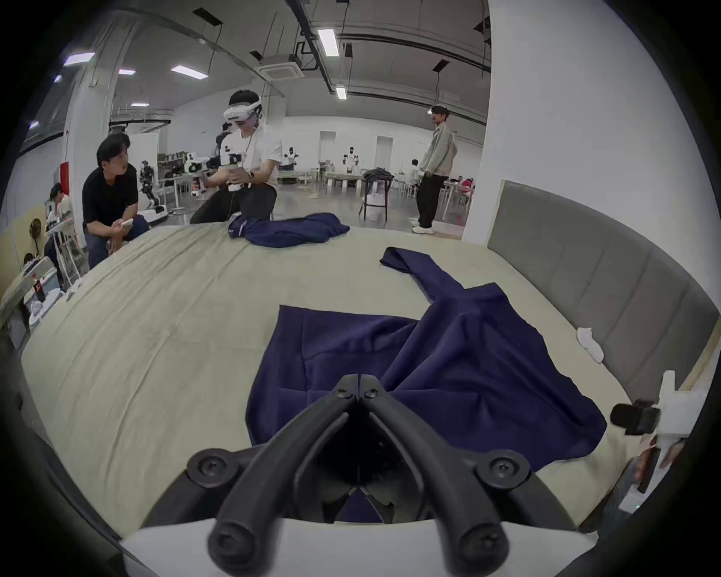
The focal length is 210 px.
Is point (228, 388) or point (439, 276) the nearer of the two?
point (228, 388)

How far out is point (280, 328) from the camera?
1.197 feet

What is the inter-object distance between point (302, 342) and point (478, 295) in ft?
1.335

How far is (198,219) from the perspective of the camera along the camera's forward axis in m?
0.944

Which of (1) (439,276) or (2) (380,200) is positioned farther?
(2) (380,200)

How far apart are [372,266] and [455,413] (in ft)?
1.478

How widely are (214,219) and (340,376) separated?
1.201 metres

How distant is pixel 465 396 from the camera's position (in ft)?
0.855

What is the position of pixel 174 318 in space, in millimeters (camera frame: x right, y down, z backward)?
(-390, 62, -333)

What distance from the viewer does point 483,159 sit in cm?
116.3

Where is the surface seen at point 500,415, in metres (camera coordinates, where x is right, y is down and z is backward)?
(0.214, 0.194, -0.244)

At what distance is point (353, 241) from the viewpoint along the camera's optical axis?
0.786 m

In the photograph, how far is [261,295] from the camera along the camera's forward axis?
44.3 centimetres

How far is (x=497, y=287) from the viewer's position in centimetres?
48.6

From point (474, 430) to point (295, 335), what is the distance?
0.325 m

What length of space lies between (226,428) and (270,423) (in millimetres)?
61

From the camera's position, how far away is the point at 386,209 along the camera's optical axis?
299.4 cm

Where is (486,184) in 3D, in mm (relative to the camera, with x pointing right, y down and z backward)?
(836, -699, -1159)

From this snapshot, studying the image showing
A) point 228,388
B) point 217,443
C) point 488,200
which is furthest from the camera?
point 488,200

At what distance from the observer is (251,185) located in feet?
3.416

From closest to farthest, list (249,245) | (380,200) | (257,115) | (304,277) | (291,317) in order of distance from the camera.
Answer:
(291,317) → (304,277) → (249,245) → (257,115) → (380,200)

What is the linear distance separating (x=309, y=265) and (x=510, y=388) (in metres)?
0.551

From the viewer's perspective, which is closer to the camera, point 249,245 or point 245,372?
point 245,372
